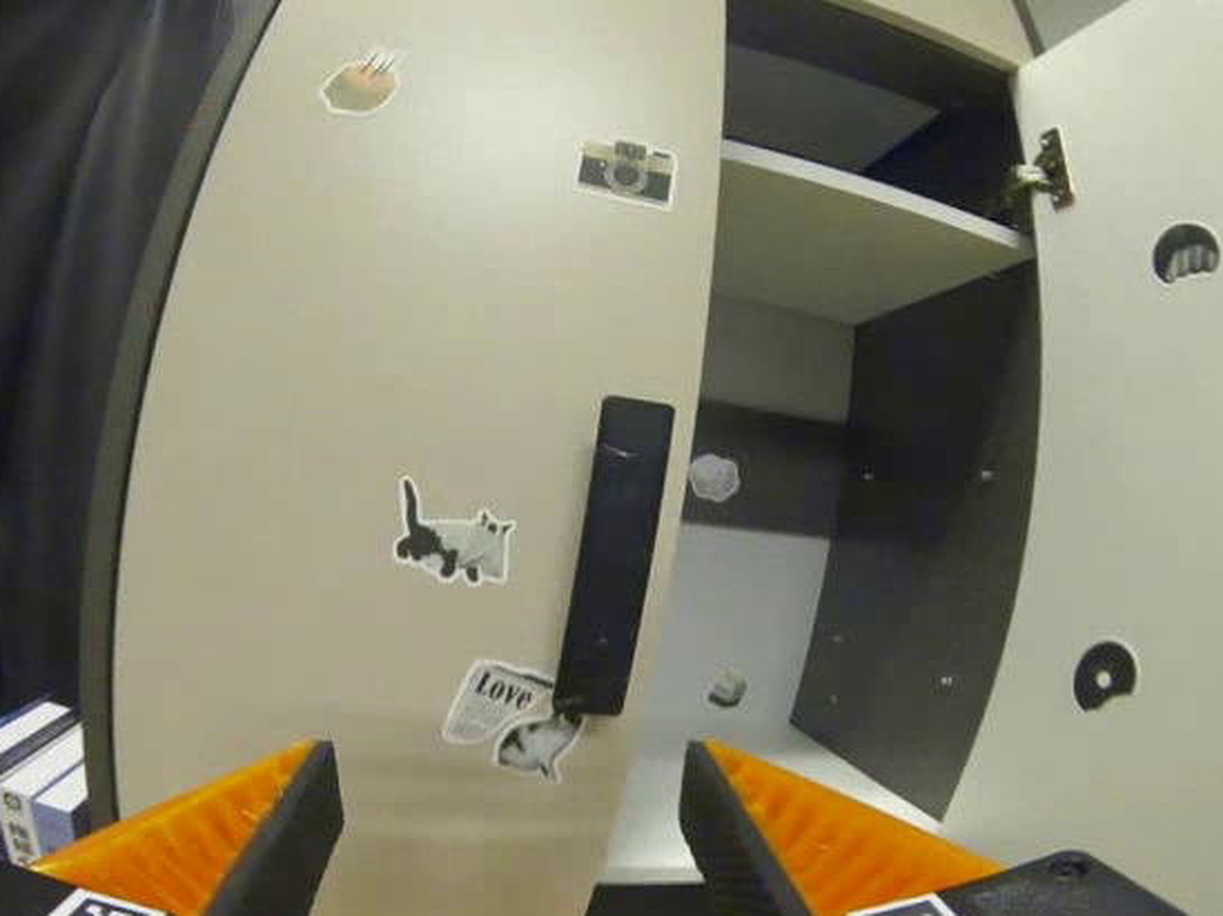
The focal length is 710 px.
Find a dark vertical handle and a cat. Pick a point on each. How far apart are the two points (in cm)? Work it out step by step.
Dark vertical handle: at (633, 420), depth ≈ 27.5 cm
Cat: at (455, 547), depth ≈ 30.0 cm
Gap across the image ≈ 9.4 cm
Depth gap = 30.0 − 27.5 = 2.5 cm
Distance = √(gap across the image² + depth gap²) = √(9.4² + 2.5²) = 9.7 cm
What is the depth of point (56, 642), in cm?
68.3
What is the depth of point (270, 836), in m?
0.100
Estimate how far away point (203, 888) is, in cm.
8.1
